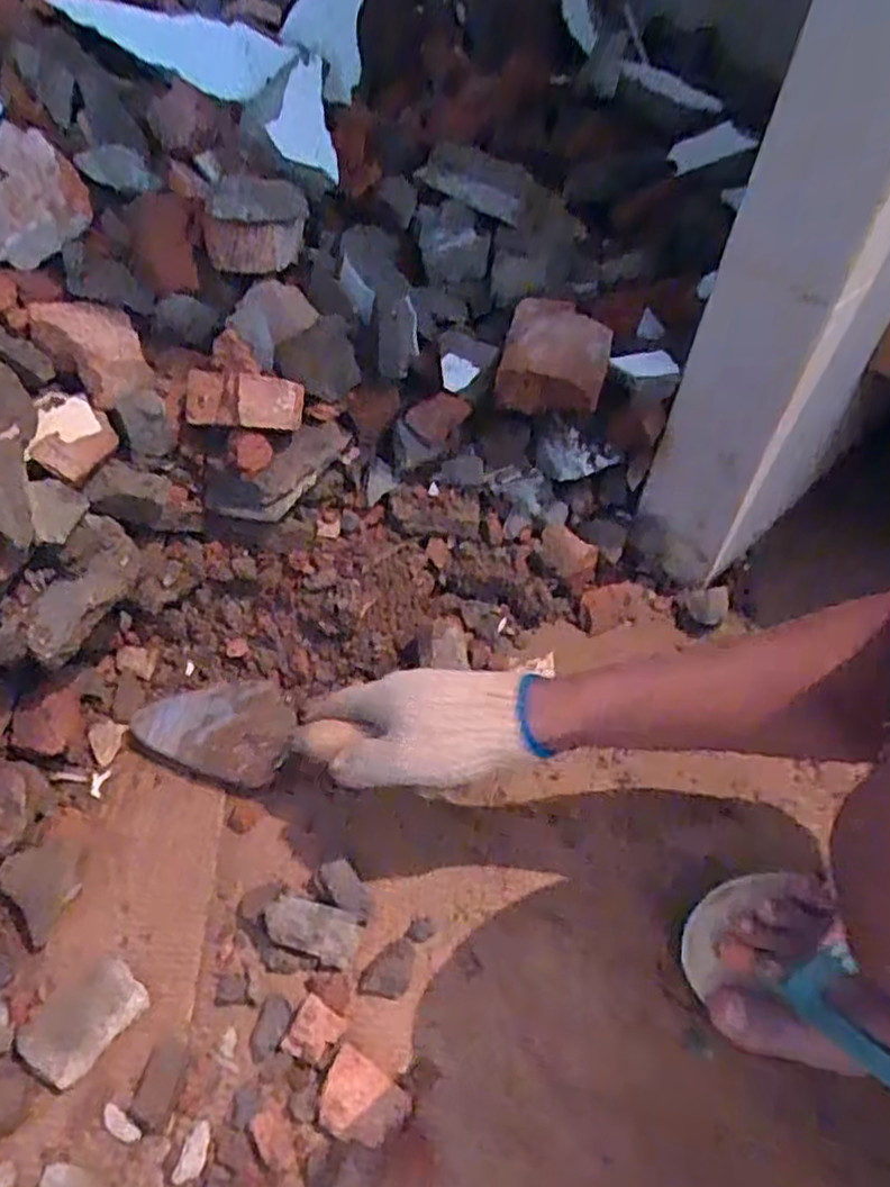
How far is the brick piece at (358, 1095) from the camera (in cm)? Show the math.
Endpoints: (327, 1069), (400, 1125)
Physical size ≈ 5.6 cm
Size in pixels = √((400 − 327)² + (1125 − 1069)²) = 92 px
Focal length ≈ 780 px
Distance = focal length × physical size / size in pixels = 780 × 5.6 / 92 = 47.5 cm
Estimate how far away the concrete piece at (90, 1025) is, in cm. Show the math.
Endpoints: (30, 1071), (132, 971)
Physical size ≈ 9.2 cm
Size in pixels = √((132 − 30)² + (1071 − 971)²) = 143 px
Distance = focal length × physical size / size in pixels = 780 × 9.2 / 143 = 50.2 cm
